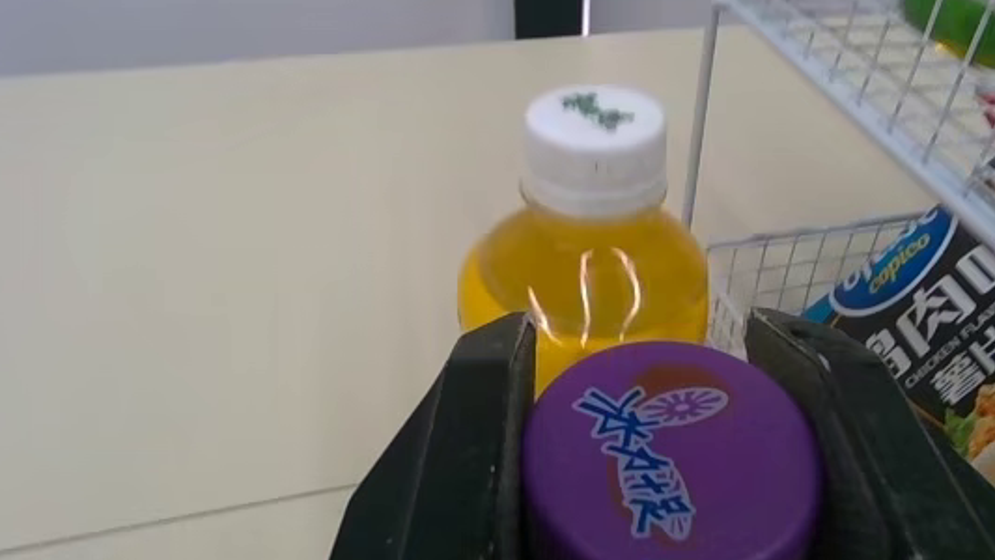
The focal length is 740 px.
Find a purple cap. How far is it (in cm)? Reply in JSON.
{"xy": [674, 473], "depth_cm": 6.9}
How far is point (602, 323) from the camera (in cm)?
14.7
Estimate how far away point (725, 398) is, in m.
0.08
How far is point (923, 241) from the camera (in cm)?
22.9
